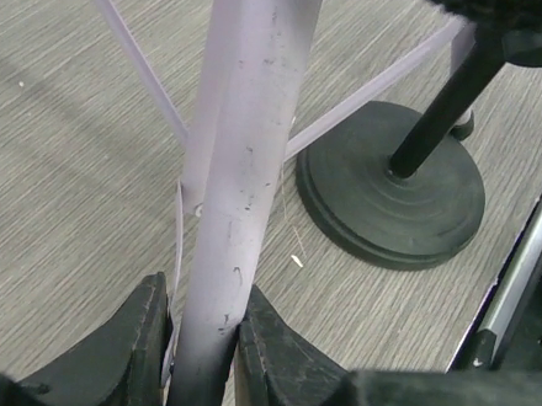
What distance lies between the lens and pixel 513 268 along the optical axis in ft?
1.083

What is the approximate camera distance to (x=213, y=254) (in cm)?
10.4

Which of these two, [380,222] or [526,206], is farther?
[526,206]

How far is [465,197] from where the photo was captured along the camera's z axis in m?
0.333

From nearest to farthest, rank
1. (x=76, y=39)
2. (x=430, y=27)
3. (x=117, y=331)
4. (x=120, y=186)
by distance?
(x=117, y=331) → (x=120, y=186) → (x=76, y=39) → (x=430, y=27)

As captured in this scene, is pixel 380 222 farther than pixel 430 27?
No

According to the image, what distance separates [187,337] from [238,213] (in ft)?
0.101

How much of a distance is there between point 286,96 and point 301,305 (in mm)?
201

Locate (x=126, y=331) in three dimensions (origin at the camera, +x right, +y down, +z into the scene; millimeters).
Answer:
(-28, 25, 100)

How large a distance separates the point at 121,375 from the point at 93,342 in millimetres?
19

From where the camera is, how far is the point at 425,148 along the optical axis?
30.6 centimetres

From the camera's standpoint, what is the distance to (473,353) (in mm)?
293

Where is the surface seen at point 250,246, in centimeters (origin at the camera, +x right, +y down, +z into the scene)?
(-0.4, 0.9, 10.5)

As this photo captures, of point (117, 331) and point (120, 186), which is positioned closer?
point (117, 331)

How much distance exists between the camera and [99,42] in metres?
0.342

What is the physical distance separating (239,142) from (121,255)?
191 millimetres

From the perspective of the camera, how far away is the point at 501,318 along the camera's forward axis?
0.308m

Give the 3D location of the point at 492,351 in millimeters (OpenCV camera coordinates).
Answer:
(117, 80, 296)

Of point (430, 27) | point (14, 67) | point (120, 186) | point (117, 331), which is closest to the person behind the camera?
point (117, 331)

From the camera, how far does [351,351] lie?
27.6 centimetres

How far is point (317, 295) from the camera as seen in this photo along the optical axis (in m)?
0.287

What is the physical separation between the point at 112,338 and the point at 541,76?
0.431m

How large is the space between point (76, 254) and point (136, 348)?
0.613 feet
